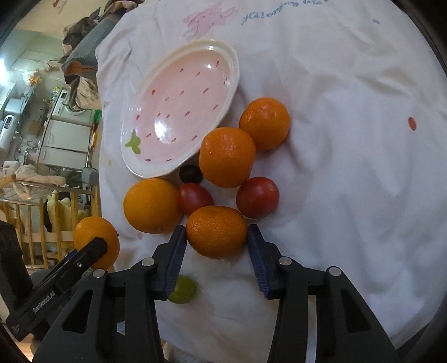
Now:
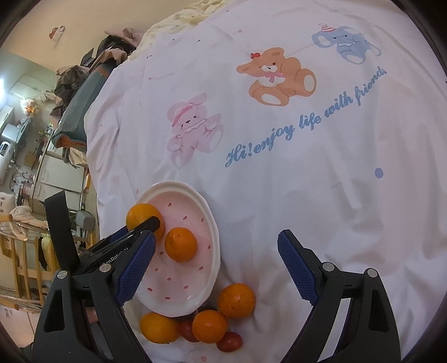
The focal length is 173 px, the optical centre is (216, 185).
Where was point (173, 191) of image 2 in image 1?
[187, 53]
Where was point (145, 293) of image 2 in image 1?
[139, 165]
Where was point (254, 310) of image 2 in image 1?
[290, 134]
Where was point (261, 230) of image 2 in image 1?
[281, 52]
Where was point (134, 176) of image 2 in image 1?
[146, 68]
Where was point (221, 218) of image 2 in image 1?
[238, 54]
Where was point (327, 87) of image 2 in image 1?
out of view
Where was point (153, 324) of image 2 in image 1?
[141, 190]
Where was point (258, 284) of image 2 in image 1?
[289, 98]
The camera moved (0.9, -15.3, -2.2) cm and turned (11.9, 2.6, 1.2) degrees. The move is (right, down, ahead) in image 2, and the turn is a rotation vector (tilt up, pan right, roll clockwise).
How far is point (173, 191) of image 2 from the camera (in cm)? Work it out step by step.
In image 1: (187, 53)
Lens distortion: too large to triangulate
Estimated depth ≈ 24.5 cm
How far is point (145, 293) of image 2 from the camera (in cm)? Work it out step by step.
In image 1: (139, 165)
Lens distortion: too large to triangulate
Estimated depth ≈ 21.6 cm
